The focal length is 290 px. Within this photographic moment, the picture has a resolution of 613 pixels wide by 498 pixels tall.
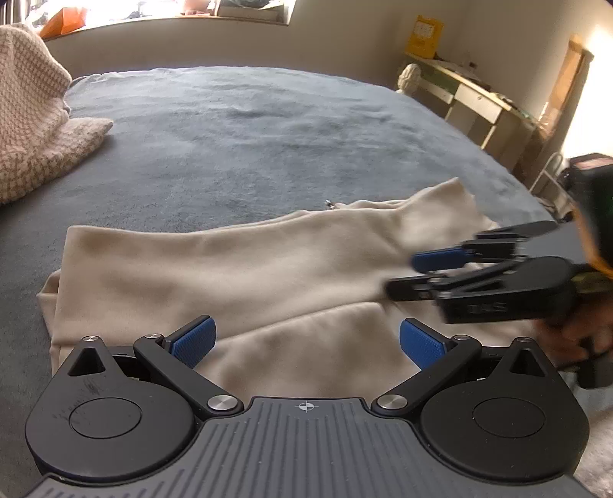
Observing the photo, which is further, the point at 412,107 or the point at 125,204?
the point at 412,107

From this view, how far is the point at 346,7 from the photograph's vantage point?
1138 mm

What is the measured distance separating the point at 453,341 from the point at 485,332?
0.161 m

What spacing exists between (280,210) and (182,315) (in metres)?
0.161

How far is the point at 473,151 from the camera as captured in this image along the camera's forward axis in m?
0.672

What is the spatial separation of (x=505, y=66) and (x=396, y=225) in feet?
6.095

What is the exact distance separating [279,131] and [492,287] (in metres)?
0.375

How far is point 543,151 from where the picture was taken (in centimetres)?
111.4

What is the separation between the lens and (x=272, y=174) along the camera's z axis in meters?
0.330

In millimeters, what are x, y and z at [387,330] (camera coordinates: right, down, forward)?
(56, 55, 192)

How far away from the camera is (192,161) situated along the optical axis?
312 millimetres

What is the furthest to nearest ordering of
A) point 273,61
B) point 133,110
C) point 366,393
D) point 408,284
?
point 273,61
point 133,110
point 408,284
point 366,393

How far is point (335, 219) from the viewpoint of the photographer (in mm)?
239

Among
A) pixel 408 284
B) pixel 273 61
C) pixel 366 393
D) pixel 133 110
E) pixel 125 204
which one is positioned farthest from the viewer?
pixel 273 61

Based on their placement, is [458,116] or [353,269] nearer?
[353,269]

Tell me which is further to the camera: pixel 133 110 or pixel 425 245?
pixel 133 110

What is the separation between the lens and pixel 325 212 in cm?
24.1

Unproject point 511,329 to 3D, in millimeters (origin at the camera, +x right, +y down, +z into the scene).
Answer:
(192, 72, 214)

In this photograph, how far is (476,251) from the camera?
21.5 centimetres

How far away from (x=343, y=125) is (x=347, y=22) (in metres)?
1.268

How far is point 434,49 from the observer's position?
1.243m

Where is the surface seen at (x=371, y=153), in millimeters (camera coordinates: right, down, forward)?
(105, -164, 444)

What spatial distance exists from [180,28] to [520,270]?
5.060 feet
